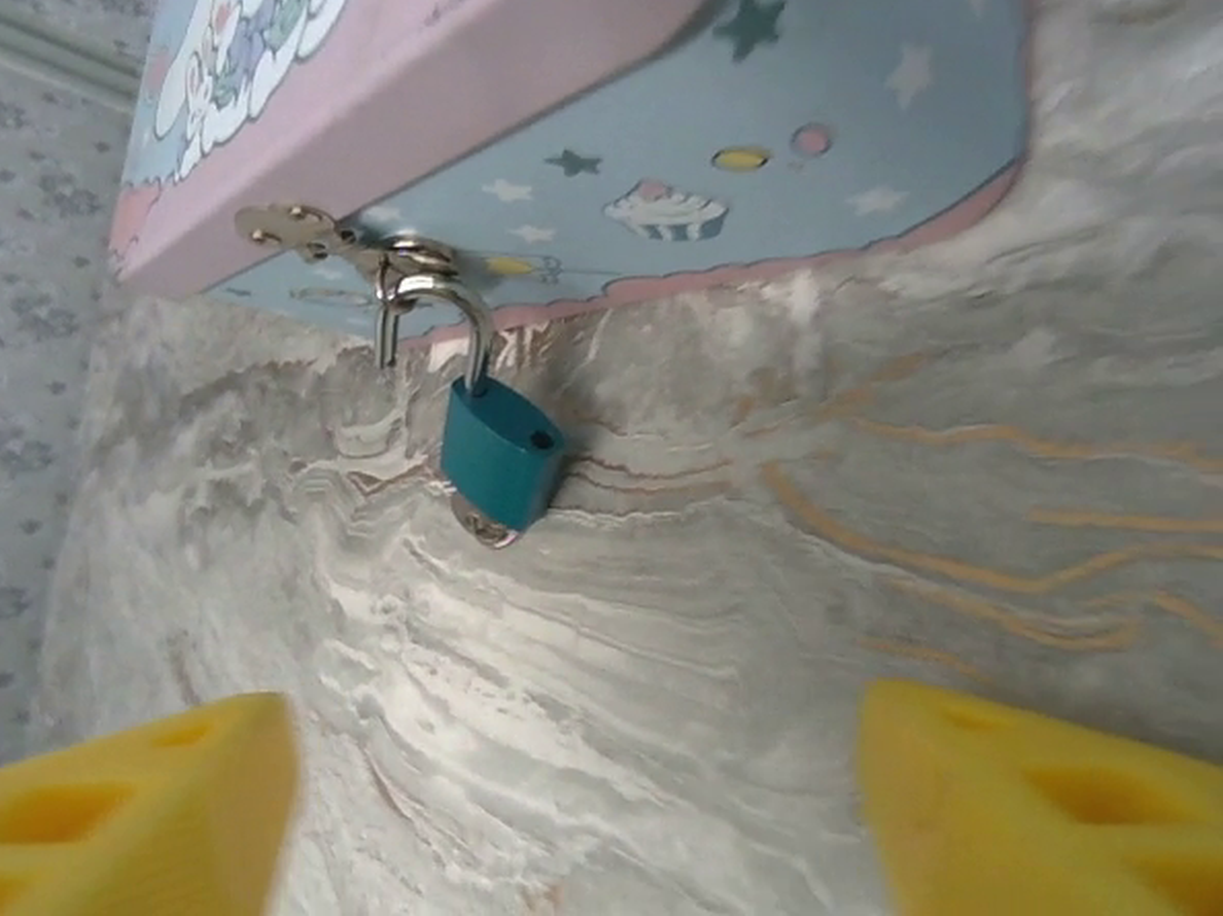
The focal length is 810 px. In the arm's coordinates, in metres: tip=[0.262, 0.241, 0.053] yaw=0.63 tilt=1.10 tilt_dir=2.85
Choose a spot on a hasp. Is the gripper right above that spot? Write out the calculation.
Hasp: pixel (328, 233)
Going straight down, the gripper lands at: (779, 721)
Gap right in the image ≈ -0.028 m
Gap up in the image ≈ 0.071 m
Image right, in the arm's axes = (cos(yaw), sin(yaw)) = (cos(0.63), sin(0.63)) = (0.808, 0.589)
Image up, in the arm's axes = (-sin(yaw), cos(yaw)) = (-0.589, 0.808)
Move = gap right × image right + gap up × image up = -0.028 × (0.808, 0.589) + 0.071 × (-0.589, 0.808) = (-0.064, 0.041) m
Goal = tip + move = (0.262, 0.241) + (-0.064, 0.041) = (0.198, 0.282) m
Distance to move = √((-0.064)² + 0.041²) = 0.076 m
Lined up (within 0.02 m)? 0.076 ≥ 0.02, so no
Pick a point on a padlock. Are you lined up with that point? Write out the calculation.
Padlock: pixel (503, 447)
Going straight down, the gripper lands at: (779, 721)
Gap right in the image ≈ -0.038 m
Gap up in the image ≈ 0.048 m
Image right, in the arm's axes = (cos(yaw), sin(yaw)) = (cos(0.63), sin(0.63)) = (0.808, 0.589)
Image up, in the arm's axes = (-sin(yaw), cos(yaw)) = (-0.589, 0.808)
Move = gap right × image right + gap up × image up = -0.038 × (0.808, 0.589) + 0.048 × (-0.589, 0.808) = (-0.059, 0.016) m
Goal = tip + move = (0.262, 0.241) + (-0.059, 0.016) = (0.203, 0.257) m
Distance to move = √((-0.059)² + 0.016²) = 0.061 m
Lined up (within 0.02 m)? 0.061 ≥ 0.02, so no
